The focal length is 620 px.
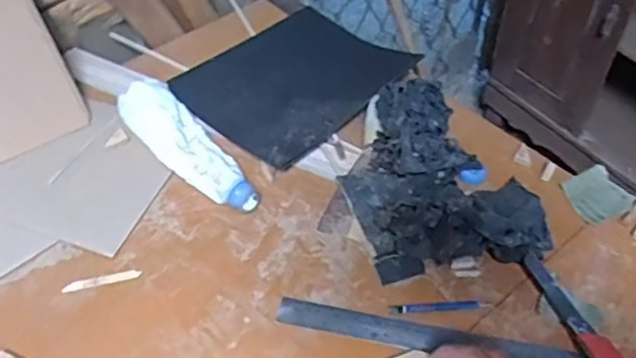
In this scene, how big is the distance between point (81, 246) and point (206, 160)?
0.165 meters

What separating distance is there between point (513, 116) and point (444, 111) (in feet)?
3.429

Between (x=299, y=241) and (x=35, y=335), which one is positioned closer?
(x=35, y=335)

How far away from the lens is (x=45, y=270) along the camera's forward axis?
0.654 m

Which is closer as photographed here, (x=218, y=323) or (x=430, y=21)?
(x=218, y=323)

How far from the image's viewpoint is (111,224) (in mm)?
697

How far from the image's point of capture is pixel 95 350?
1.962ft

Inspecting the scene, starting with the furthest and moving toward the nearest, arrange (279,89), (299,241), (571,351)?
1. (279,89)
2. (299,241)
3. (571,351)

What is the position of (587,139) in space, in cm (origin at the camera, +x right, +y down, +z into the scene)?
(68.2, -9.9, 157.1)

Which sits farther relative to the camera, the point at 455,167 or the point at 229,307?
the point at 455,167

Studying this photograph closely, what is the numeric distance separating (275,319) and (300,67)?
38.7 centimetres

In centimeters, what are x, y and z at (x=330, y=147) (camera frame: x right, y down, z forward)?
(1.5, -3.9, 76.3)

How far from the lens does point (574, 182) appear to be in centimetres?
72.0

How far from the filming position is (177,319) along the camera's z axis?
619 millimetres

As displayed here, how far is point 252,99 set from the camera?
820 mm

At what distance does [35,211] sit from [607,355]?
612mm

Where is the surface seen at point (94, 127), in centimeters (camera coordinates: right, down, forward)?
(-27.5, -6.4, 76.5)

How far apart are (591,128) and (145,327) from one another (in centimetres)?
129.6

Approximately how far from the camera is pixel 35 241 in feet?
2.226

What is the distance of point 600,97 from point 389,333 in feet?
3.723

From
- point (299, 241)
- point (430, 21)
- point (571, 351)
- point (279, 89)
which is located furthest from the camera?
point (430, 21)

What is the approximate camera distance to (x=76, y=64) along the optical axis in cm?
87.1

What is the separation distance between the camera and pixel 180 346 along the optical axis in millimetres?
602
